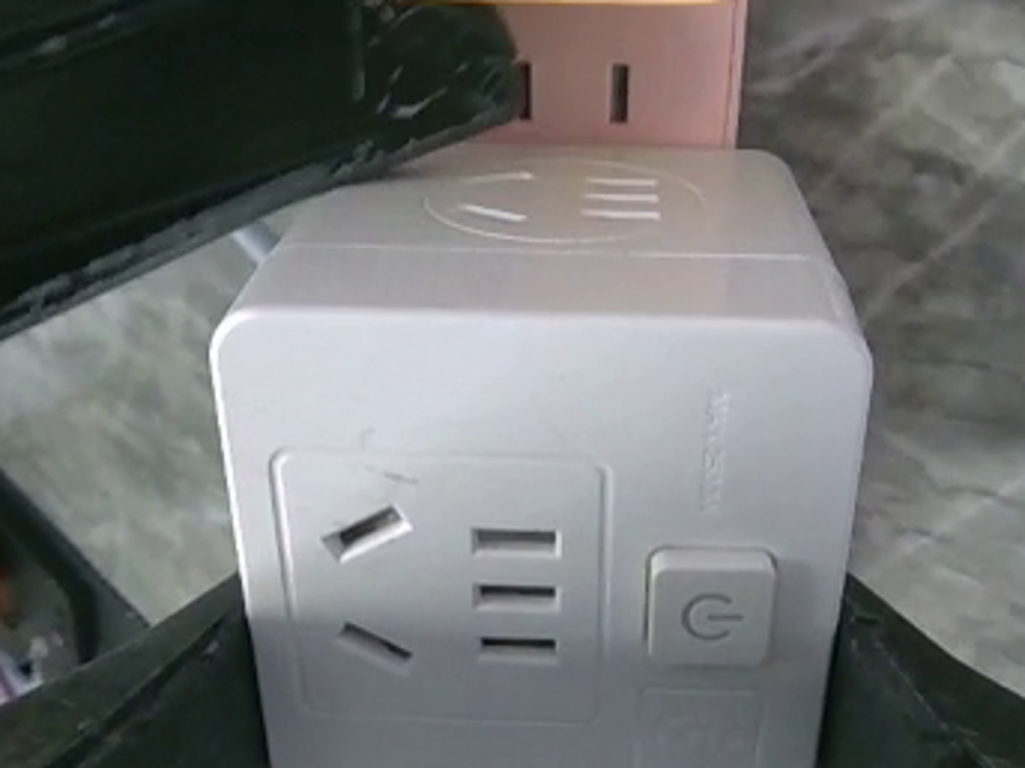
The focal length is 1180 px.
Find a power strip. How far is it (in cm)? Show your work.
Pixel: (545, 389)
Edge pixels: (227, 469), (854, 488)
Apparent span = √((854 - 227)² + (488 - 469)²) = 627 px
Real span ≈ 5.7 cm
Distance from the camera = focal length · real span / apparent span = 1180 · 5.7 / 627 = 10.7 cm
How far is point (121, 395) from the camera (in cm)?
38.3
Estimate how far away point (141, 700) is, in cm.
9.6
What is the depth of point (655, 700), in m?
0.118
